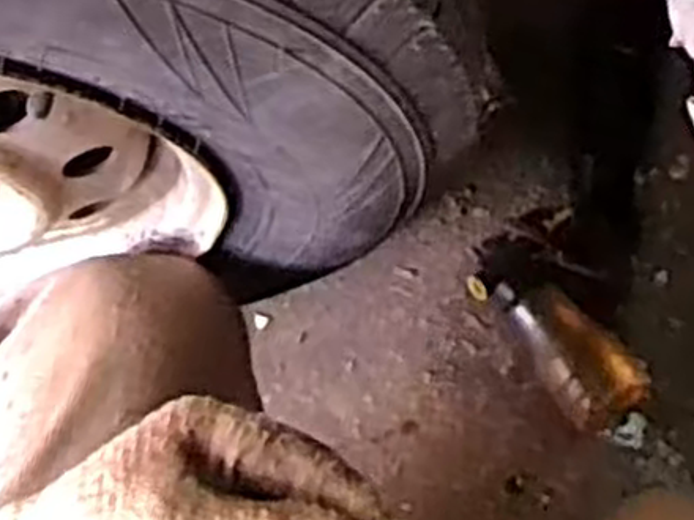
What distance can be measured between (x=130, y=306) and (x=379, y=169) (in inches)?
6.14

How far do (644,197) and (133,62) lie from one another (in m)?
0.696

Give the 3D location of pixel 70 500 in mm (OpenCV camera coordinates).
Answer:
(-96, 83, 399)

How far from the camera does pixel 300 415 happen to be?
92.0 cm

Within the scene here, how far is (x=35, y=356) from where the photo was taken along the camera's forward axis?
57.8cm

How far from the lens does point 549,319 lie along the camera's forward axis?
3.039 ft

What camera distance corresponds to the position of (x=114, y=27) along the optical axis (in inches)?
14.06

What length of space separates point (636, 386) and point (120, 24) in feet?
2.079

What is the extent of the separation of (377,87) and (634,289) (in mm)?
591

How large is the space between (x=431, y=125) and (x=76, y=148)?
163 millimetres

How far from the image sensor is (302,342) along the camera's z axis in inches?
37.53

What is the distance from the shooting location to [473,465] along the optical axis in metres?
0.941

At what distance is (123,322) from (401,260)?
0.431 m

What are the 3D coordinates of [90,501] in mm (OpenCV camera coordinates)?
(-87, 82, 393)

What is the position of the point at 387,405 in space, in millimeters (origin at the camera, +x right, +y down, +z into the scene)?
(28, 113, 937)

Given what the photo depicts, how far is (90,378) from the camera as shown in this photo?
55.5 centimetres

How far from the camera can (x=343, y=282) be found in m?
0.968

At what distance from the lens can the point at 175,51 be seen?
0.376 m
